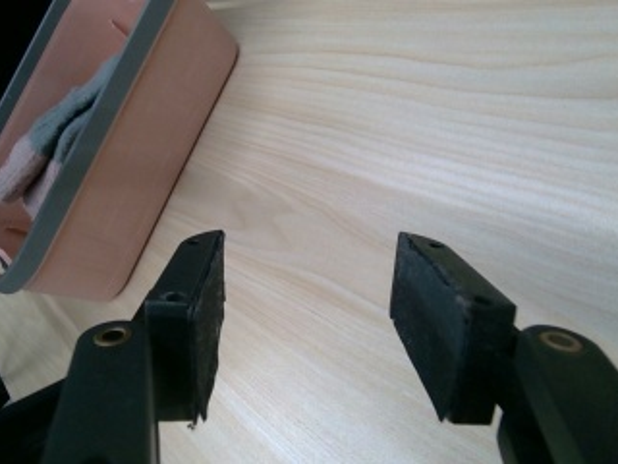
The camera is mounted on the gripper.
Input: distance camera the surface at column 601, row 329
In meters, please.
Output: About 0.169 meters.
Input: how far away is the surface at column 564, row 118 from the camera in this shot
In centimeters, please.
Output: About 20.0 centimeters.
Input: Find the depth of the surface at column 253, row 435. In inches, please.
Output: About 8.9 inches.
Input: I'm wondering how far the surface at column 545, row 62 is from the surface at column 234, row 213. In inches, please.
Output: About 7.6 inches.
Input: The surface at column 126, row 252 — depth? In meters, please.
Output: About 0.310 meters.
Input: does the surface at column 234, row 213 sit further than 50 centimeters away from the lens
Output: Nope.
